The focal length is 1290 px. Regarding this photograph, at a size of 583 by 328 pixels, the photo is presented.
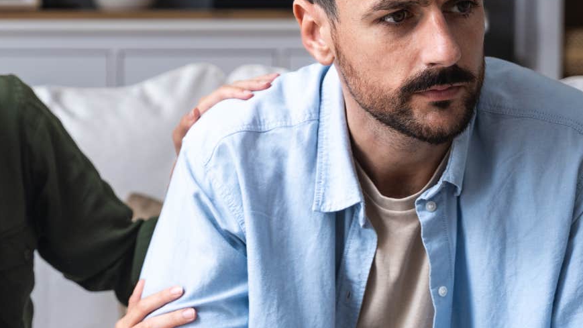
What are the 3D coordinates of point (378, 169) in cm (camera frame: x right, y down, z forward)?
(9, 1, 142)

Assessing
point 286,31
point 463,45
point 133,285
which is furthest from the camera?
point 286,31

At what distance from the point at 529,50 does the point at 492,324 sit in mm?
2809

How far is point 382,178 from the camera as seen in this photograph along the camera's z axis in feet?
4.69

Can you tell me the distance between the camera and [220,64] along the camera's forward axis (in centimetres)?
388

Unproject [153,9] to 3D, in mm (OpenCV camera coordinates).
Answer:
(-447, -502, 4177)

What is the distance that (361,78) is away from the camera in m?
1.34

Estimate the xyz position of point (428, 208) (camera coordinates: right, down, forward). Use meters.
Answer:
(0.14, 0.05, 1.37)

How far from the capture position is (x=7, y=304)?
1597mm

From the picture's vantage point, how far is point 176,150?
1.86 m

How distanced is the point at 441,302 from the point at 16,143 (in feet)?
1.94

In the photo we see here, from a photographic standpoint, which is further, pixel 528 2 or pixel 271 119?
pixel 528 2

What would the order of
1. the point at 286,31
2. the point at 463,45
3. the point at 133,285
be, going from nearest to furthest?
the point at 463,45
the point at 133,285
the point at 286,31

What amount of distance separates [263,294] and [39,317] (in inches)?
29.3

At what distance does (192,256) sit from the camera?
1352mm

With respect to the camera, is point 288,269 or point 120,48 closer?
point 288,269

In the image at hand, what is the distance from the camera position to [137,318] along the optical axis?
1.34 meters

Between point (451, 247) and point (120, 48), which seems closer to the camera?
point (451, 247)

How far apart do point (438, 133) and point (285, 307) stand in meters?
0.24

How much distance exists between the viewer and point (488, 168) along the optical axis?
4.59 ft

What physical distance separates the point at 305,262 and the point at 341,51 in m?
0.22

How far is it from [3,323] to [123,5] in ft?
8.13

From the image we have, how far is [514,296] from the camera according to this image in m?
1.37
